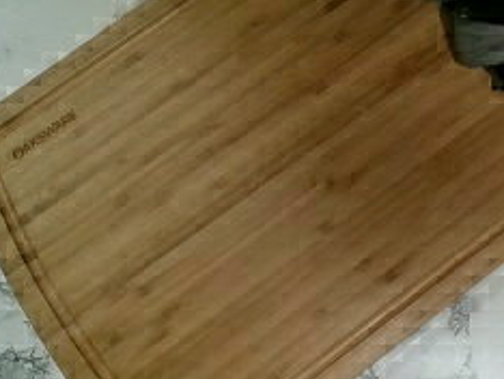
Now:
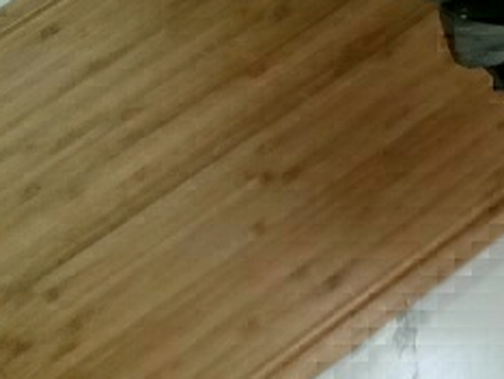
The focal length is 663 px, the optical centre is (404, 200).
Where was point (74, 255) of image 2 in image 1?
[162, 255]
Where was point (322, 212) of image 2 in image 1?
[380, 211]
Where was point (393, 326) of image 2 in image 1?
[448, 312]
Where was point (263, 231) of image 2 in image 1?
[329, 230]
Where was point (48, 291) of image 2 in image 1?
[139, 288]
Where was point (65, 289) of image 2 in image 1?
[156, 285]
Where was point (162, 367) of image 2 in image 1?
[243, 352]
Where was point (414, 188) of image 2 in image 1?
[463, 187]
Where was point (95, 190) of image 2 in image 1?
[180, 197]
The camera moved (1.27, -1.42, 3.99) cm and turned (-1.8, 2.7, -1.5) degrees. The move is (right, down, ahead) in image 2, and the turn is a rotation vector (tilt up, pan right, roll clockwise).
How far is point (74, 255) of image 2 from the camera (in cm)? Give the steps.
Same point in image 1: (162, 255)
Lens distortion: small
Corrected for the turn = (162, 255) rotated by (1.8, -2.7, 1.5) degrees = (125, 228)
Disparity in x = 125 - 74 = 51 px
Pixels from centre = 125 - 404 = -279 px
Depth = (focal length · move right - pixels from centre · move ahead) / disparity = (663 · 1.27 - (-279) · 3.99) / 51 = (842.01 - (-1113.21)) / 51 = 1955.22 / 51 = 38.3 cm
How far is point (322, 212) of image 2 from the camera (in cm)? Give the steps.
Same point in image 1: (380, 211)
Lens distortion: small
Corrected for the turn = (380, 211) rotated by (1.8, -2.7, 1.5) degrees = (349, 189)
Disparity in x = 349 - 322 = 27 px
Pixels from centre = 349 - 404 = -55 px
Depth = (focal length · move right - pixels from centre · move ahead) / disparity = (663 · 1.27 - (-55) · 3.99) / 27 = (842.01 - (-219.45)) / 27 = 1061.46 / 27 = 39.3 cm
